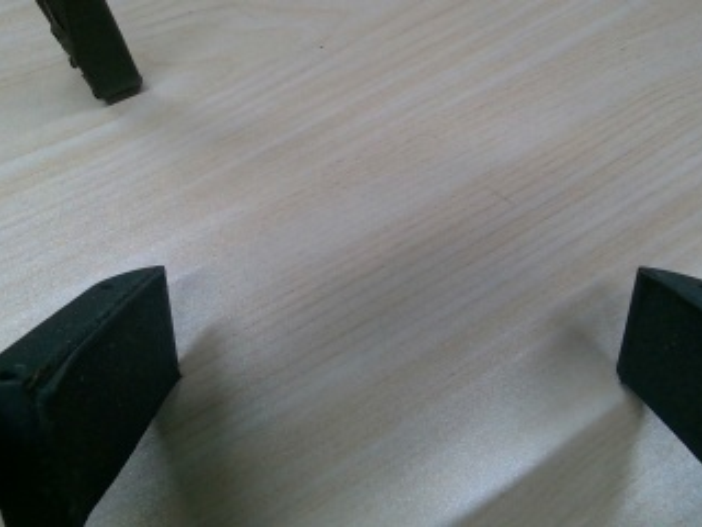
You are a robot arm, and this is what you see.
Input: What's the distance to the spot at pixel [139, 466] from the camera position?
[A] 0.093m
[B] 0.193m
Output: A
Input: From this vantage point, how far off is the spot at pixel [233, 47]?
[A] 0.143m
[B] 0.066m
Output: A
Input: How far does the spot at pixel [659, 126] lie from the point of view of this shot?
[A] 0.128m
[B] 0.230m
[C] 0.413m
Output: A
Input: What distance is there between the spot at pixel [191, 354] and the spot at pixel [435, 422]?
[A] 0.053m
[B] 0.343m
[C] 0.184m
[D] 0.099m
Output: A
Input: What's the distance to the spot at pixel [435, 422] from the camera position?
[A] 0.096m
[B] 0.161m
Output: A
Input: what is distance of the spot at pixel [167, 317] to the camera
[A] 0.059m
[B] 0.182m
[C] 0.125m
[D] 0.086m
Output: D
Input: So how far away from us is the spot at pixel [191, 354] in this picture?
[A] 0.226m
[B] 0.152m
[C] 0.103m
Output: C
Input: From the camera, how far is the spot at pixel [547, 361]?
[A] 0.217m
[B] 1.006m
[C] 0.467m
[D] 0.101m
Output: D
